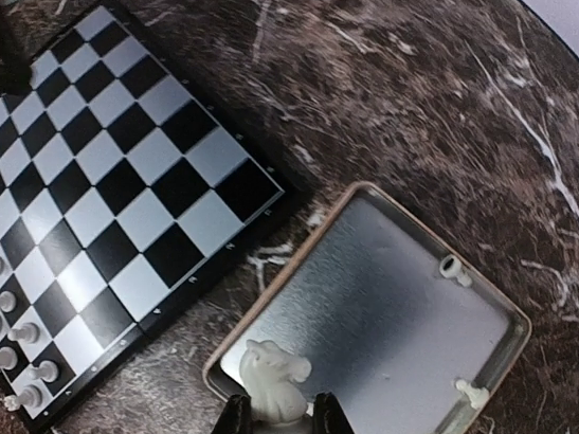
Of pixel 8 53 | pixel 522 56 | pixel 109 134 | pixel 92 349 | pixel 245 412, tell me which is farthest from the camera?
pixel 522 56

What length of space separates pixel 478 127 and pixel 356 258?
146 mm

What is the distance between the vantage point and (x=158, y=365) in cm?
22.3

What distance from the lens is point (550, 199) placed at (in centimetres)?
24.2

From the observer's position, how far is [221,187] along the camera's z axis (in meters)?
0.23

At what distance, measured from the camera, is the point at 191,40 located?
27.4 centimetres

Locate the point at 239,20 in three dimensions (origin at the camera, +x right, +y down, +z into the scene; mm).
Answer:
(-42, -168, 278)

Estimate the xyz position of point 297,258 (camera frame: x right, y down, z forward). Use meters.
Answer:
(0.005, 0.026, 0.225)

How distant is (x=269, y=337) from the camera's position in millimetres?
226

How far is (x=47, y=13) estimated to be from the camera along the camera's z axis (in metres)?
0.29

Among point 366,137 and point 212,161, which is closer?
point 212,161

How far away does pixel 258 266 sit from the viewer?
9.31 inches

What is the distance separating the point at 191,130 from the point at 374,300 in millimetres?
168

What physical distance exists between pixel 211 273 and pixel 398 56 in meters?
0.22

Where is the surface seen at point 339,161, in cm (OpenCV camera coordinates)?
(3.5, -3.9, 25.0)

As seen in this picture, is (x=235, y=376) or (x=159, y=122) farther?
(x=159, y=122)

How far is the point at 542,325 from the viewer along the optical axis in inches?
8.78

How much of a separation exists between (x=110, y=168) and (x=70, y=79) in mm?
101

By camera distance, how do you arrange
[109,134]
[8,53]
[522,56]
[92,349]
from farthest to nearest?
[522,56]
[109,134]
[92,349]
[8,53]

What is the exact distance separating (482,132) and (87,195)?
0.986ft

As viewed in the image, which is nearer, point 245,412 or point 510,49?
point 245,412

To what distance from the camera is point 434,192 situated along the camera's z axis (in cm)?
24.5

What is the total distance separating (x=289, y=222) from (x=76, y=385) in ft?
0.62
